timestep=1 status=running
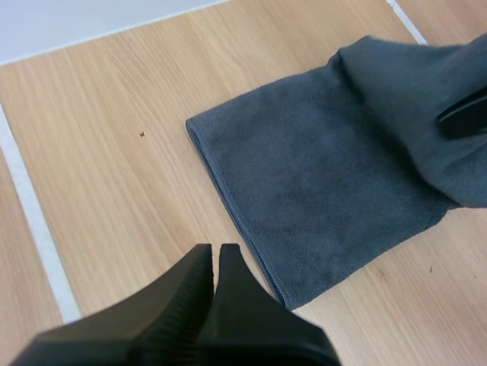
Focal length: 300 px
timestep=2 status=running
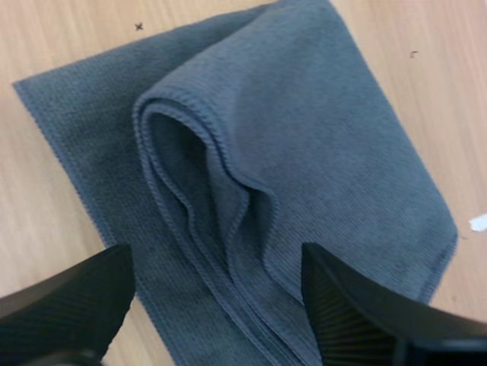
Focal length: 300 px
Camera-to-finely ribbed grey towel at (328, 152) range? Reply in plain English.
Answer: The estimated depth of the finely ribbed grey towel at (328, 152) from the camera is 6.6 inches.
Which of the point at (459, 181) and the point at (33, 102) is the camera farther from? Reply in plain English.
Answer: Of the point at (459, 181) and the point at (33, 102), the camera is farther from the point at (459, 181).
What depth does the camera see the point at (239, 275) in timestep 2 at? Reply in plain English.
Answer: In camera coordinates, the point at (239, 275) in timestep 2 has a depth of 5.7 inches.
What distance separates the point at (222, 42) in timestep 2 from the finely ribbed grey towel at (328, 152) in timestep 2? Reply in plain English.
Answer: Taking depth into account, the point at (222, 42) in timestep 2 and the finely ribbed grey towel at (328, 152) in timestep 2 are 3.2 inches apart.
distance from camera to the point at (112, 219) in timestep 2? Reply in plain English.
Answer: The distance from the camera to the point at (112, 219) in timestep 2 is 5.3 inches.
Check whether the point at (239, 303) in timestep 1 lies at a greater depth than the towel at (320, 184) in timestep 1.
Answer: No
